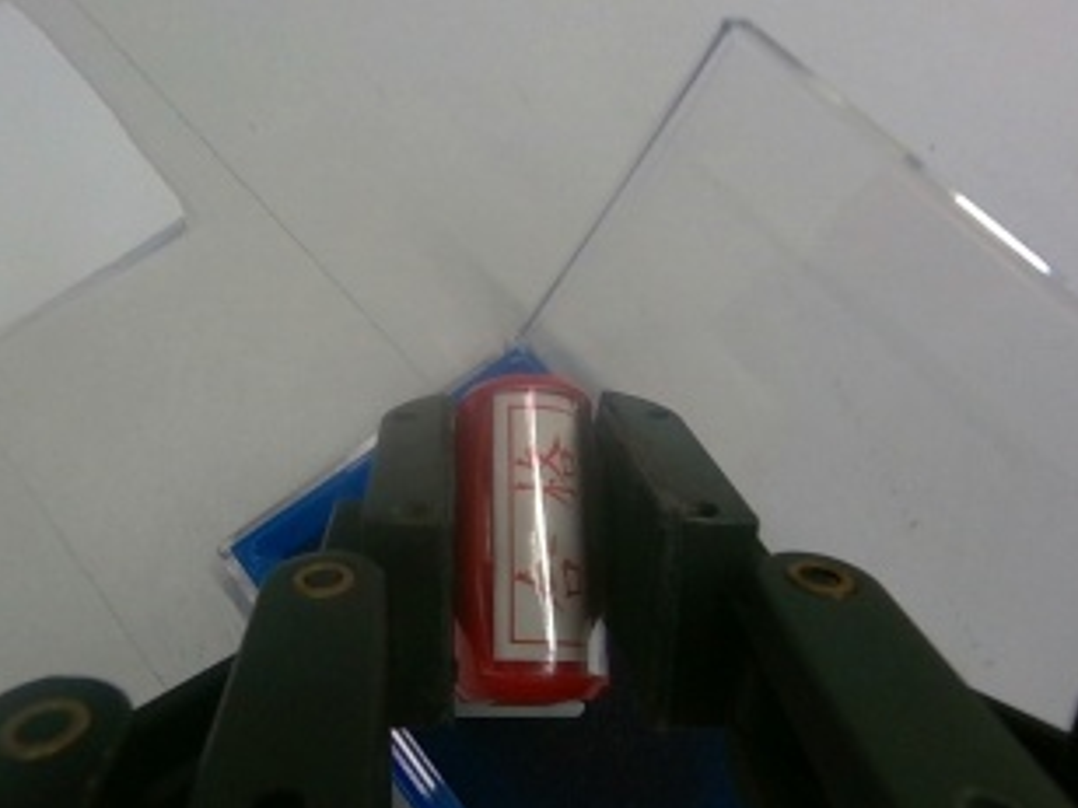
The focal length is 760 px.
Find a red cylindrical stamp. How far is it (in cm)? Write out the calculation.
Location: (523, 634)
Endpoints: (515, 379), (532, 704)
Size in pixels = √((532 - 515)² + (704 - 379)²) = 325 px
Real size ≈ 3.8 cm
Depth = focal length · real size / size in pixels = 760 · 3.8 / 325 = 8.9 cm
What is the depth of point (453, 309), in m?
0.207
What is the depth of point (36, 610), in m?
0.169
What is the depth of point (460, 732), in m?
0.152
